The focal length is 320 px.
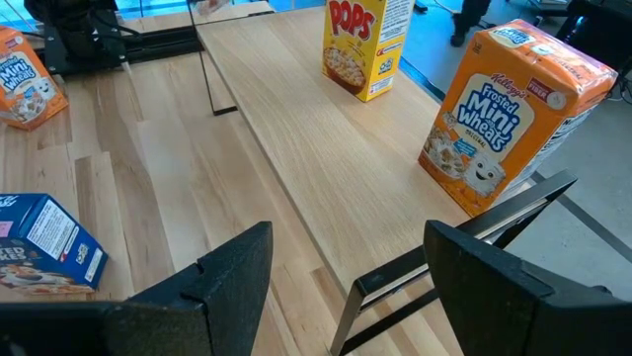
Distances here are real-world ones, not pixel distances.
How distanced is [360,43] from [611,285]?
1656 millimetres

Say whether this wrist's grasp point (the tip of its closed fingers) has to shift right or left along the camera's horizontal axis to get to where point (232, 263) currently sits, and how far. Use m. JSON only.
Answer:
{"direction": "left", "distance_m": 0.031}

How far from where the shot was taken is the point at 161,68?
599mm

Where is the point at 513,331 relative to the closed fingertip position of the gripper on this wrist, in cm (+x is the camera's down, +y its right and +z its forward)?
(1.2, 2.8, -4.6)

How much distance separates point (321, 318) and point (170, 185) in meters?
0.27

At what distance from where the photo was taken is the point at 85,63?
1.819ft

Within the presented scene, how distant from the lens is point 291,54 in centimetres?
38.8

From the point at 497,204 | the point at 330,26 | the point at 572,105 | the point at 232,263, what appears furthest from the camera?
the point at 330,26

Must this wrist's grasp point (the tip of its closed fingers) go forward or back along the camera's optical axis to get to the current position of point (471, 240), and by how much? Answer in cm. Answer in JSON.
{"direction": "back", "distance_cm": 2.3}

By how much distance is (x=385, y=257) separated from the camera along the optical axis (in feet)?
0.74

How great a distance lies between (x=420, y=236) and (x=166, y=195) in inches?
13.12

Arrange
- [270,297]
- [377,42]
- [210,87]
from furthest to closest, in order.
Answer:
[210,87]
[270,297]
[377,42]

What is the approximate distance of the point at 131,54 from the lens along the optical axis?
596mm

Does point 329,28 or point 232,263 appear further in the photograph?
point 329,28

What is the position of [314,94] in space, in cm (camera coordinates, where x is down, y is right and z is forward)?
(-8.9, -0.8, 34.1)

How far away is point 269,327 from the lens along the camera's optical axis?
1.073 feet

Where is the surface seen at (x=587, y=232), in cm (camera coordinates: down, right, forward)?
(25.7, 124.3, 148.0)

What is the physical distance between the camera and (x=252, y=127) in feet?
0.99

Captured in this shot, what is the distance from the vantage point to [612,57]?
6.758ft

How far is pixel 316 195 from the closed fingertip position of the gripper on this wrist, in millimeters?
149

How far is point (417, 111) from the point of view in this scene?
0.34 m

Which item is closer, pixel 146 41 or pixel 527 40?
pixel 527 40

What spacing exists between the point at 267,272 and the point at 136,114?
522 mm

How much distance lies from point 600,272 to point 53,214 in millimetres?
1831

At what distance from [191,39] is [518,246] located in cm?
149.0

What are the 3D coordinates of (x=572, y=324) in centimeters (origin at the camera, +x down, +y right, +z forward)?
(2.3, 4.0, 5.0)

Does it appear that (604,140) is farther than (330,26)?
Yes
